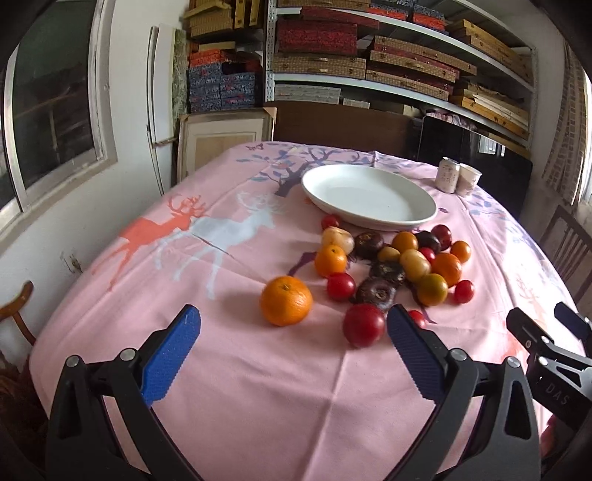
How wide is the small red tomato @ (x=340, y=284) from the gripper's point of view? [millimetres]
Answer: 30 millimetres
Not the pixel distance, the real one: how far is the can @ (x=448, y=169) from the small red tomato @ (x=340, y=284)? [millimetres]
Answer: 508 millimetres
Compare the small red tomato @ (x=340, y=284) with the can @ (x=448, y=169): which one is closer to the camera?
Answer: the small red tomato
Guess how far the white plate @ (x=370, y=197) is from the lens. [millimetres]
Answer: 420 millimetres
